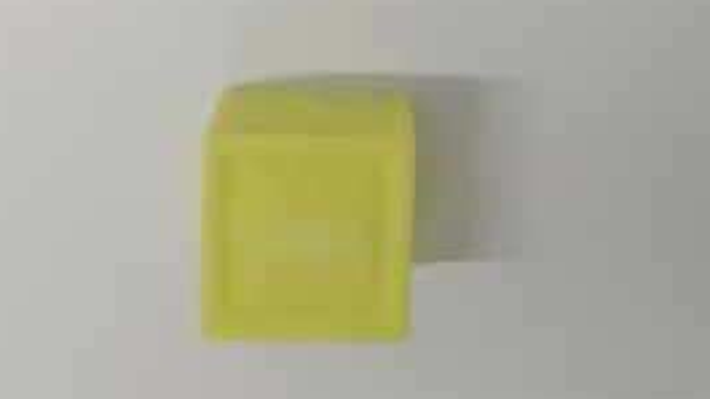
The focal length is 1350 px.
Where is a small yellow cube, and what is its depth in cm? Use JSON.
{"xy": [309, 170], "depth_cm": 34.1}
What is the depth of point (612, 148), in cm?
38.9
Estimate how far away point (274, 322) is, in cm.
35.0
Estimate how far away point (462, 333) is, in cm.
40.2
